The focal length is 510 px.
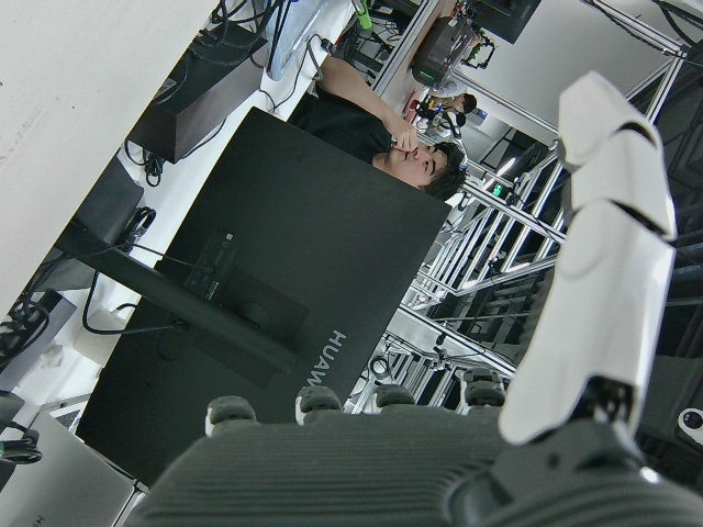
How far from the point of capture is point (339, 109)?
158.7 cm

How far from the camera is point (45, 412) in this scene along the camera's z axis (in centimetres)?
84.3

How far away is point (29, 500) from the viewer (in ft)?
2.589

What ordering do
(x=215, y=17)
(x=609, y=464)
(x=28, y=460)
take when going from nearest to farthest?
(x=609, y=464) → (x=215, y=17) → (x=28, y=460)

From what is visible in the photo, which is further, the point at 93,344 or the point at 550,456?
the point at 93,344

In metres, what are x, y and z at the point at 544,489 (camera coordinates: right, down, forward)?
(0.027, 0.032, 0.073)

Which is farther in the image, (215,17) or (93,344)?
(93,344)

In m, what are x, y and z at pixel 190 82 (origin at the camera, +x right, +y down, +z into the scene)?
(-0.200, -0.226, 0.625)

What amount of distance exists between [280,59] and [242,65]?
0.206m

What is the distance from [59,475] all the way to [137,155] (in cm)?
51.7

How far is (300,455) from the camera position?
0.307 feet

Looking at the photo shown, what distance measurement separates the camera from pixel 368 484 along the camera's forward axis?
85 mm

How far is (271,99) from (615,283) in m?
1.067

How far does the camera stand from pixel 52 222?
47.5 cm

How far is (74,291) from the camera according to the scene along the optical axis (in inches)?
28.94

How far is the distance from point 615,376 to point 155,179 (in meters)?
0.791

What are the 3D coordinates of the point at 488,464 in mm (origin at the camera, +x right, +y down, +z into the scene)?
(23, 33, 86)

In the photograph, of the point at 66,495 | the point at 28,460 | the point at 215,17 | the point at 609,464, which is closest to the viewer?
the point at 609,464

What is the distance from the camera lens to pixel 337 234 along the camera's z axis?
26.67 inches

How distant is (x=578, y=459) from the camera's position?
2.87 inches

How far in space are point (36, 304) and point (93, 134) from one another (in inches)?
9.97

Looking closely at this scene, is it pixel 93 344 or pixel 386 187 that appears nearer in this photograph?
pixel 386 187

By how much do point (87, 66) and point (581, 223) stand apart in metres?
0.440
